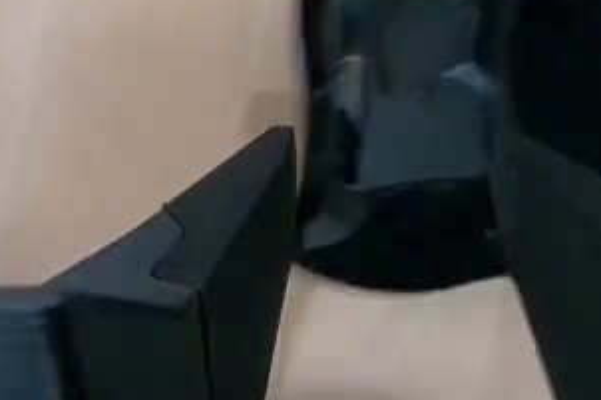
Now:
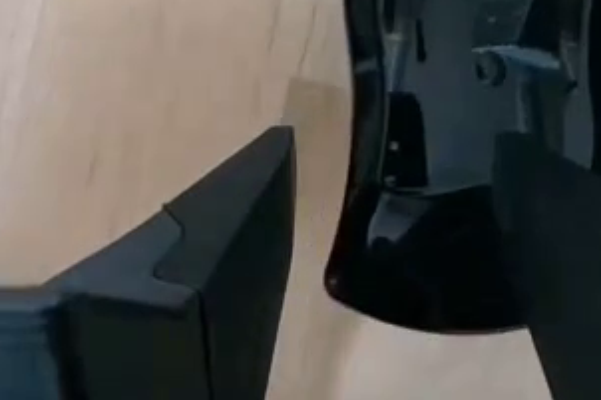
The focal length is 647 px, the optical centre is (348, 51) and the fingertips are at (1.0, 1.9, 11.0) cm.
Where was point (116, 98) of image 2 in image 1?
[107, 103]
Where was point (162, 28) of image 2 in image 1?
[145, 45]
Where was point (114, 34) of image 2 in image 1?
[105, 50]
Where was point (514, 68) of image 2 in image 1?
[448, 79]
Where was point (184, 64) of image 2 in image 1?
[163, 75]
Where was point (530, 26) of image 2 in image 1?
[463, 45]
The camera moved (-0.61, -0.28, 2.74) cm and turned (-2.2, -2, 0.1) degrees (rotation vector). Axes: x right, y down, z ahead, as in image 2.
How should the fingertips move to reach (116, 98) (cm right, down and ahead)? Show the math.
Match in image 1: (107, 103)
Lens distortion: small
Corrected for the turn = (107, 103) rotated by (2.2, 2, -0.1) degrees = (133, 78)
Shift in y = 78 − 98 = -20 px
Pixels from centre = 78 − 51 = 27 px
Depth = (focal length × move down − pixels from centre × move ahead) ÷ shift = (647 × (-0.28) − 27 × 2.74) ÷ (-20) = (-181.16 − 73.98) ÷ (-20) = -255.14 ÷ (-20) = 12.8 cm
Right of the camera = (x − centre x) × depth ÷ focal length = (116 − 348) × 12.8 ÷ 647 = -4.6 cm
Down from the camera = (y − centre y) × depth ÷ focal length = (98 − 51) × 12.8 ÷ 647 = 0.9 cm
From the fingertips = (right, down, depth) − fingertips = (-4.6, 0.9, 12.8) − (1.0, 1.9, 11.0) = (-5.6, -1.0, 1.8) cm
If I closed now, would that point be between the fingertips? no
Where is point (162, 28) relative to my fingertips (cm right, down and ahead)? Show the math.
Match in image 1: (145, 45)
Lens distortion: small
Corrected for the turn = (145, 45) rotated by (2.2, 2, -0.1) degrees = (169, 21)
Shift in x = 169 − 162 = 7 px, too small to triangulate
Estimated depth ≈ 13.0 cm
Right of the camera = (x − centre x) × depth ÷ focal length = (162 − 348) × 13.0 ÷ 647 = -3.7 cm
Down from the camera = (y − centre y) × depth ÷ focal length = (28 − 51) × 13.0 ÷ 647 = -0.5 cm
From the fingertips = (right, down, depth) − fingertips = (-3.7, -0.5, 13.0) − (1.0, 1.9, 11.0) = (-4.7, -2.4, 2.0) cm
If I closed now, would that point be between the fingertips? no
